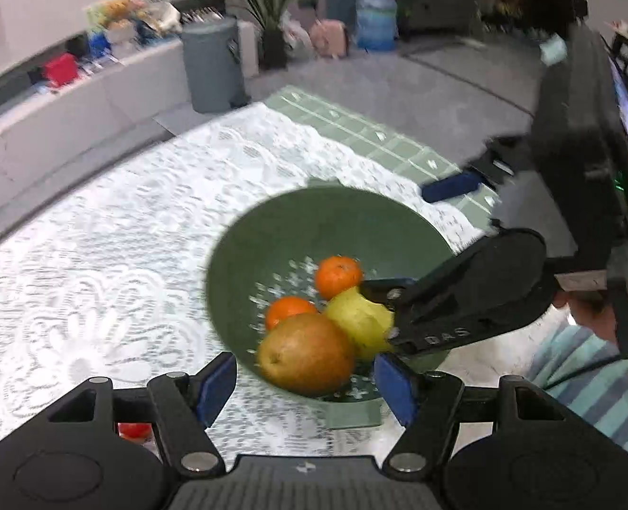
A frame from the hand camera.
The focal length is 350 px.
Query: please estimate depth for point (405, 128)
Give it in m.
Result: Approximately 1.392m.
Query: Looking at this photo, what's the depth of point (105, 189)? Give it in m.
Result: Point (105, 189) sits about 0.454m away.
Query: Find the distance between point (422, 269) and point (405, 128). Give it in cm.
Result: The distance is about 124.5cm.
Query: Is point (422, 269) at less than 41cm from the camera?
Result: yes
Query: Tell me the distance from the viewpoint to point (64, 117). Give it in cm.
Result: The camera is 111.2cm from point (64, 117).
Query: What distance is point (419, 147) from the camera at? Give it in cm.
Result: 52.2cm or so.
